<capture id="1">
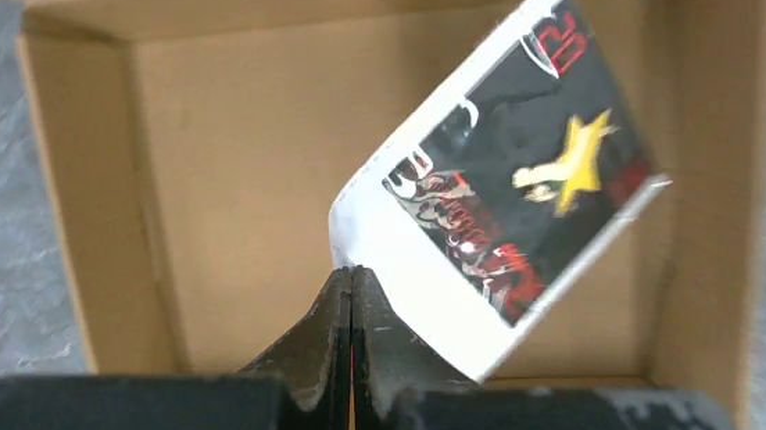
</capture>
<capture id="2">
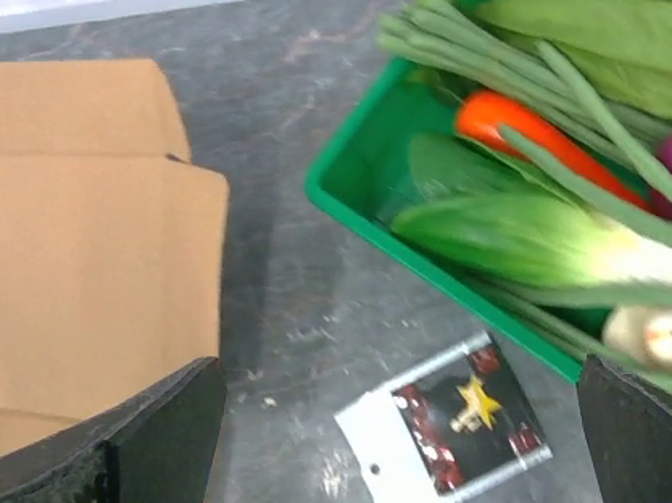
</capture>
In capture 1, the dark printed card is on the right.
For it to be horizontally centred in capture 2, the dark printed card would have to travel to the left.
